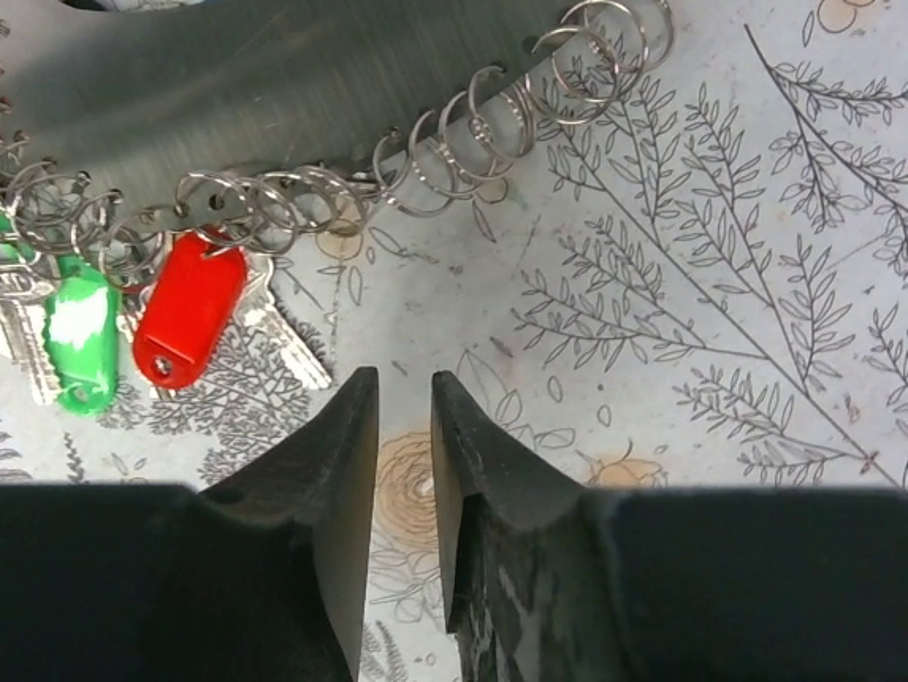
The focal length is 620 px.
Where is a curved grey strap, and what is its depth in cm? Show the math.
Pixel: (286, 72)
Edge pixels: (2, 66), (530, 66)
Span in the image = 530 - 2 = 528 px
True span ~ 13.3 cm
Distance = focal length * true span / span in the image = 620 * 13.3 / 528 = 15.6 cm
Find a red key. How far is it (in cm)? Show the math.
Pixel: (198, 289)
Edge pixels: (151, 297), (222, 329)
Span in the image = sqrt((222 - 151)**2 + (329 - 297)**2) = 78 px
True span ~ 2.1 cm
Distance = focal length * true span / span in the image = 620 * 2.1 / 78 = 16.7 cm
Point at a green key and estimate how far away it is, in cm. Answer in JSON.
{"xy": [81, 337], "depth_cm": 17.6}
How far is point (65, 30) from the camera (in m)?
0.153
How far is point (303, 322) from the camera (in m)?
0.172
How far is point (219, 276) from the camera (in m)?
0.166
